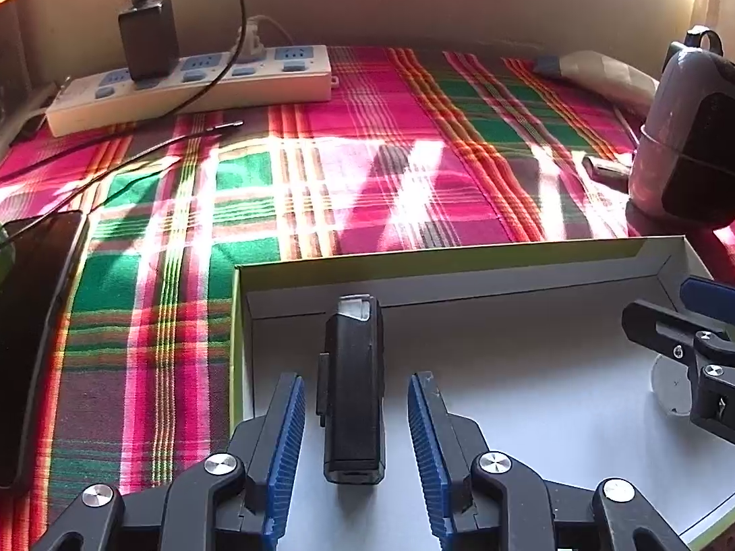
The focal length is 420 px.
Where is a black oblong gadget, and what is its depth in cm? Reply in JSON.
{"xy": [353, 394], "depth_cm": 13.2}
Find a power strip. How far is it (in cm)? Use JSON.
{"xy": [194, 87], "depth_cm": 28.3}
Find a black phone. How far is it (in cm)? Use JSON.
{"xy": [5, 353], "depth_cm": 14.6}
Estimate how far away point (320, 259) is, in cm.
15.6
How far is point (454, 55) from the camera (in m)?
0.409
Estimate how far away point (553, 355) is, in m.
0.173
